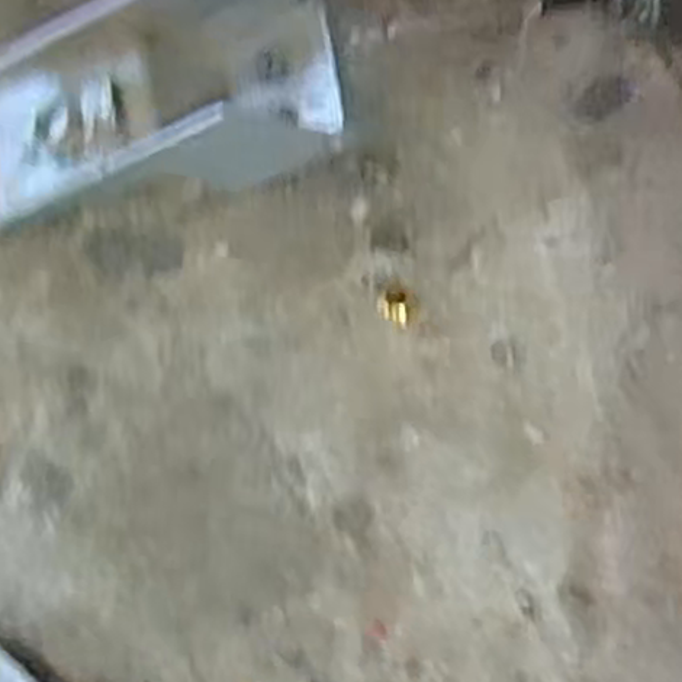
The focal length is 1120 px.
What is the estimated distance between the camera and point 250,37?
49.3 centimetres

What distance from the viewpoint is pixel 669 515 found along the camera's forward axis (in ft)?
1.38

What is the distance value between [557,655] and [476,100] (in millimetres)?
240

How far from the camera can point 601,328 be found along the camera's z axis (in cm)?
45.2

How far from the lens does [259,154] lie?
460 mm

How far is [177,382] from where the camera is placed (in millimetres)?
462

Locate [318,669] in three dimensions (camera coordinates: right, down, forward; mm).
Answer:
(-9, 124, 415)

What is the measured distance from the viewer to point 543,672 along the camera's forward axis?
40.5cm

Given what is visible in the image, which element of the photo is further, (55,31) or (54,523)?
(55,31)

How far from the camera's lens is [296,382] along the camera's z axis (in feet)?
1.49

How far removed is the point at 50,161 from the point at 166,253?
0.06m

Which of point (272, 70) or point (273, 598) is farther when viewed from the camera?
point (272, 70)

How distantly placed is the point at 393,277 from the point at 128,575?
0.16 metres

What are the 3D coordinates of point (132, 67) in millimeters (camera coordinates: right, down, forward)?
(-84, -111, 489)

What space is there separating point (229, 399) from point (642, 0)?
239mm

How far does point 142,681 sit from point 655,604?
0.640ft

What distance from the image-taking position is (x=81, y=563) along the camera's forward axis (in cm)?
43.9

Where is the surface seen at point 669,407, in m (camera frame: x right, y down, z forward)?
(0.132, 0.026, 0.436)

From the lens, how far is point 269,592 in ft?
1.40

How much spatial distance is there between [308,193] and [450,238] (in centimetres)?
6.4
